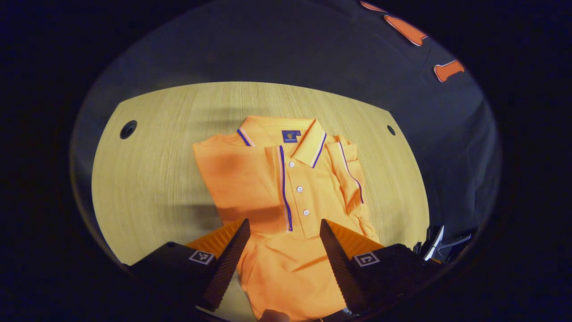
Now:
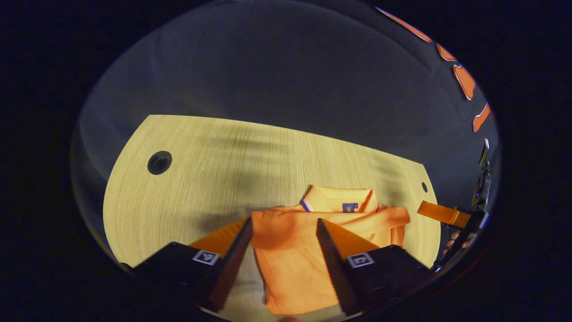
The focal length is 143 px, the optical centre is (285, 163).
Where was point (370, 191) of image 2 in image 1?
[313, 120]
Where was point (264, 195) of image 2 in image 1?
[206, 130]
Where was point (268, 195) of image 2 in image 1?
[209, 130]
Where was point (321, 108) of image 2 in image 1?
[253, 57]
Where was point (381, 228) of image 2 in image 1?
[333, 156]
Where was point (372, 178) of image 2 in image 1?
[318, 113]
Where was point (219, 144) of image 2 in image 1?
[173, 103]
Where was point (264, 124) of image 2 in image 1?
[210, 82]
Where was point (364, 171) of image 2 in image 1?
[309, 107]
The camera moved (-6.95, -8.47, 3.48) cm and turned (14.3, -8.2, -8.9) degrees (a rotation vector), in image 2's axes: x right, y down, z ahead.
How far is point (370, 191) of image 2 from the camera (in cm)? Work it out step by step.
Match in image 1: (313, 120)
Lens distortion: too large to triangulate
Estimated depth ~ 27.1 cm
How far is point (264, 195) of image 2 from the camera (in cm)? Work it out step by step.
Match in image 1: (206, 130)
Lens distortion: too large to triangulate
Estimated depth ~ 22.4 cm
